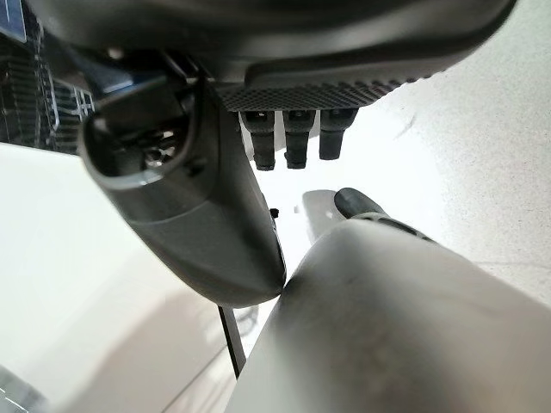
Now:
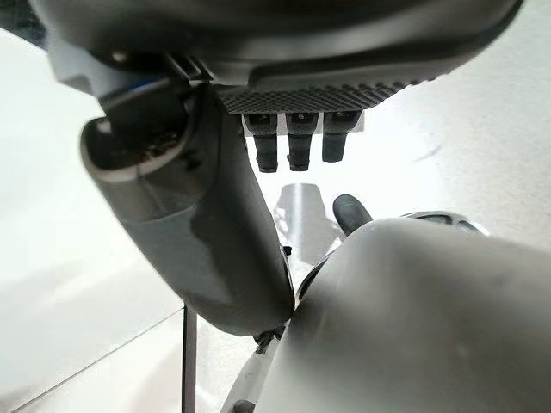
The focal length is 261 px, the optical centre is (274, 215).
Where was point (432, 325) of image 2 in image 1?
[323, 249]
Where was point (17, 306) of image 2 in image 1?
[67, 381]
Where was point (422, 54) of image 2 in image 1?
on the gripper
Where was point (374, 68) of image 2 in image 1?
on the gripper
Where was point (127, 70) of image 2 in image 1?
on the gripper
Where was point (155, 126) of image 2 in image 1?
on the gripper
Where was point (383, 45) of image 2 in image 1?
on the gripper
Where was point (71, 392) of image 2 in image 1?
out of view
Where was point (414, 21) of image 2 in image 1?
on the gripper
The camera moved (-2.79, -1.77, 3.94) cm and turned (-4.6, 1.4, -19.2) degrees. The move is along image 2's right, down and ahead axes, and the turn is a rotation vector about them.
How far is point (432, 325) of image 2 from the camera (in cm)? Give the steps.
In image 1: (323, 249)
Lens distortion: small
Corrected for the turn = (323, 249) rotated by (4.6, -1.4, 19.2) degrees = (306, 241)
Parallax in x = 306 − 432 = -126 px
Pixels from centre = 306 − 274 = 32 px
Depth = (focal length × move right − pixels from centre × move ahead) ÷ parallax = (261 × (-2.79) − 32 × 3.94) ÷ (-126) = (-728.19 − 126.08) ÷ (-126) = -854.27 ÷ (-126) = 6.8 cm
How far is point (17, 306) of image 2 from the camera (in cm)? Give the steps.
In image 1: (67, 381)
Lens distortion: small
Corrected for the turn = (67, 381) rotated by (4.6, -1.4, 19.2) degrees = (25, 281)
Parallax in y = 281 − 306 = -25 px
Pixels from centre = 281 − 215 = 66 px
Depth = (focal length × move down − pixels from centre × move ahead) ÷ parallax = (261 × (-1.77) − 66 × 3.94) ÷ (-25) = (-461.97 − 260.04) ÷ (-25) = -722.01 ÷ (-25) = 28.9 cm
